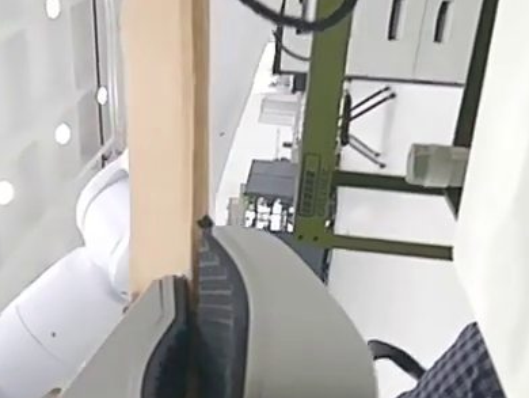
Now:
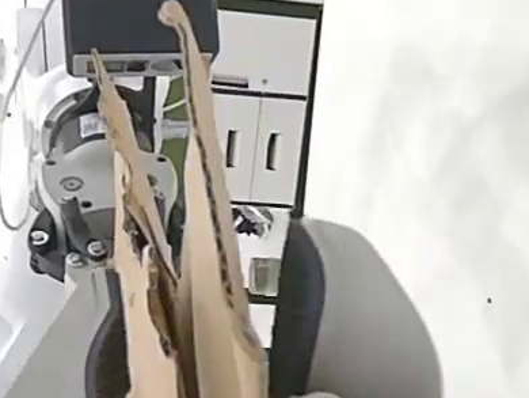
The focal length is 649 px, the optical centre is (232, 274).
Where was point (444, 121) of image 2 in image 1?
out of view
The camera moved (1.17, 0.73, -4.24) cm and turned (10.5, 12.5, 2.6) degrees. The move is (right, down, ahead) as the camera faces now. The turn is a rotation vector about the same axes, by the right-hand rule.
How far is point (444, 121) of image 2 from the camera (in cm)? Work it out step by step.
Match in image 1: out of view, so can't triangulate
Depth ~ 40.7 cm
